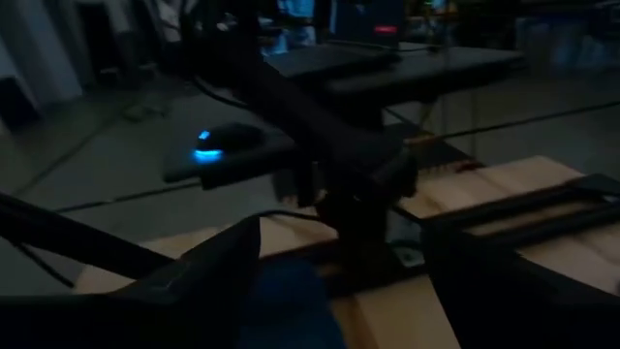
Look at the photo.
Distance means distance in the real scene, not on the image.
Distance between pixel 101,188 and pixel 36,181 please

around 0.78 m

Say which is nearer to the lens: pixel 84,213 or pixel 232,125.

pixel 232,125

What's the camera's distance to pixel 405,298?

around 0.33 m

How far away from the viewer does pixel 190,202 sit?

around 2.10 m

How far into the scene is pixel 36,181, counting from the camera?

around 2.66 m

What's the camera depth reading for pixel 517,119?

around 2.71 m

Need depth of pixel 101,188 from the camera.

around 2.40 m

